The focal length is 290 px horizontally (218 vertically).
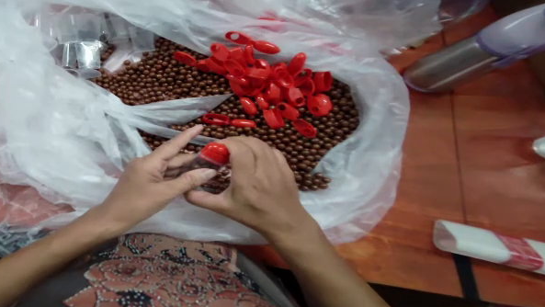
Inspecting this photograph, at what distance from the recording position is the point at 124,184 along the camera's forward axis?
0.25m

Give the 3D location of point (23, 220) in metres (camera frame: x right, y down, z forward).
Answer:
(-0.306, 0.122, 0.290)

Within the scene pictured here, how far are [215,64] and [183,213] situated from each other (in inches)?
10.88

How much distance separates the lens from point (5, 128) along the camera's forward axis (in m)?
0.23

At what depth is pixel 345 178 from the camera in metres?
0.47

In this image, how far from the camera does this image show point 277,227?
0.32 meters

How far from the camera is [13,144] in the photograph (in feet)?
0.79

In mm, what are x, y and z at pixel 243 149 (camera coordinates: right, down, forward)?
(-28, -6, 298)

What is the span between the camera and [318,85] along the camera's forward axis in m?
0.46

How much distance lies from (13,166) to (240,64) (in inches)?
13.72

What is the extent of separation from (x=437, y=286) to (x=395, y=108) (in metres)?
0.30

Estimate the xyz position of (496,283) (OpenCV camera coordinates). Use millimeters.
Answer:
(256, 216, 542)

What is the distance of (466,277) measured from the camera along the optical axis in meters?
0.53

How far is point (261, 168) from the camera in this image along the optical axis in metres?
0.30

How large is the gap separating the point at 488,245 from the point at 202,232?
366 millimetres

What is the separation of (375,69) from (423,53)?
0.766 feet

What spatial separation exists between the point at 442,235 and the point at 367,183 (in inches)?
5.91

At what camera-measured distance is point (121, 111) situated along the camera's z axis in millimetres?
352
